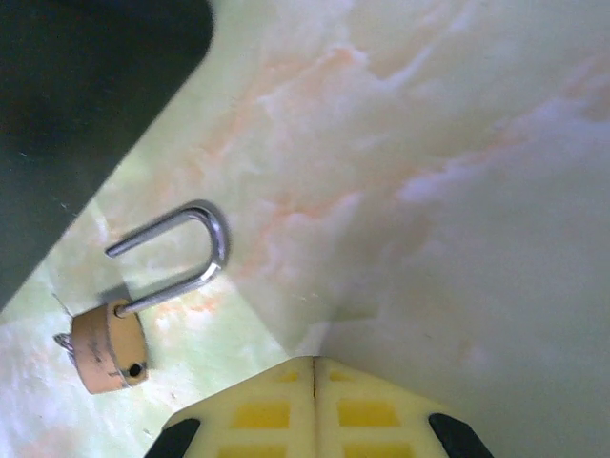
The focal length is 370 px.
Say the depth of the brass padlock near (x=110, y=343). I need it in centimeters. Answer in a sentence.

Relative to the camera, the brass padlock near (x=110, y=343) sits at a depth of 12.4 centimeters.

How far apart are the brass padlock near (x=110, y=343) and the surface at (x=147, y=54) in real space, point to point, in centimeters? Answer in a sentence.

Measured in 3D, the distance from the brass padlock near (x=110, y=343) to the surface at (x=147, y=54) is 9.2 centimeters.

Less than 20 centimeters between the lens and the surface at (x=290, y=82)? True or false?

true

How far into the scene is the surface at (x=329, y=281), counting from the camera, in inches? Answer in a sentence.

Along the camera's viewing axis, the surface at (x=329, y=281) is 3.6 inches out.

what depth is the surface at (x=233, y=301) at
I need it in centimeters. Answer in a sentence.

The distance between the lens and the surface at (x=233, y=301) is 10.9 centimeters.

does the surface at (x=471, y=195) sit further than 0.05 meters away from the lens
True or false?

true

